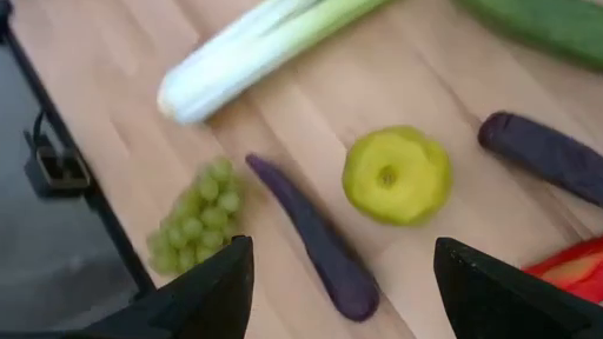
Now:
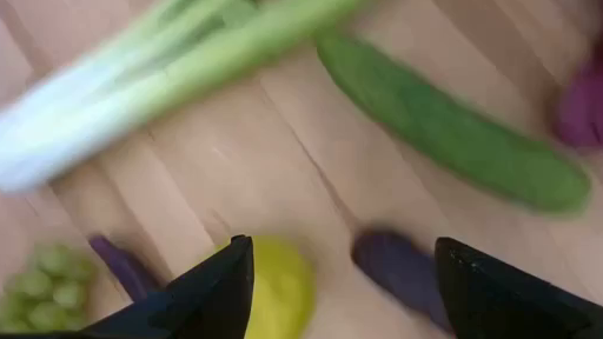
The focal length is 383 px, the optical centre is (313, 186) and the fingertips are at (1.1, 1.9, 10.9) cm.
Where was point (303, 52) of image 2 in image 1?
out of view
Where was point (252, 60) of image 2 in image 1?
out of view
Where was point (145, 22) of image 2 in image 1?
out of view
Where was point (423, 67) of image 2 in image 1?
out of view
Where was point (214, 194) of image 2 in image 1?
[350, 115]
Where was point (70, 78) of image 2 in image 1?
[239, 26]
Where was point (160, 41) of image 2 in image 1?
out of view
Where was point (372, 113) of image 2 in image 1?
[491, 18]
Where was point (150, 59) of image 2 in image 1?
[303, 3]
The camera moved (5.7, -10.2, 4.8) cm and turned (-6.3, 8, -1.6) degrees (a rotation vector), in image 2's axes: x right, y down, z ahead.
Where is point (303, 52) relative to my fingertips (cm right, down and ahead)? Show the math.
In image 1: out of view, so can't triangulate
Depth ~ 24.3 cm
Right of the camera = (x - centre x) * depth / focal length = (303 - 313) * 24.3 / 383 = -0.6 cm
Down from the camera = (y - centre y) * depth / focal length = (52 - 186) * 24.3 / 383 = -8.5 cm
From the fingertips = (right, down, depth) - fingertips = (-0.6, -8.5, 24.3) - (1.1, 1.9, 10.9) = (-1.7, -10.4, 13.4) cm
Between the fingers? no
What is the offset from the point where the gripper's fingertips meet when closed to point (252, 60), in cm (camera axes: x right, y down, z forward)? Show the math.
In image 1: out of view, so can't triangulate
Depth ~ 23.5 cm
Right of the camera = (x - centre x) * depth / focal length = (252 - 313) * 23.5 / 383 = -3.7 cm
Down from the camera = (y - centre y) * depth / focal length = (60 - 186) * 23.5 / 383 = -7.7 cm
From the fingertips = (right, down, depth) - fingertips = (-3.7, -7.7, 23.5) - (1.1, 1.9, 10.9) = (-4.8, -9.6, 12.6) cm
Between the fingers? no
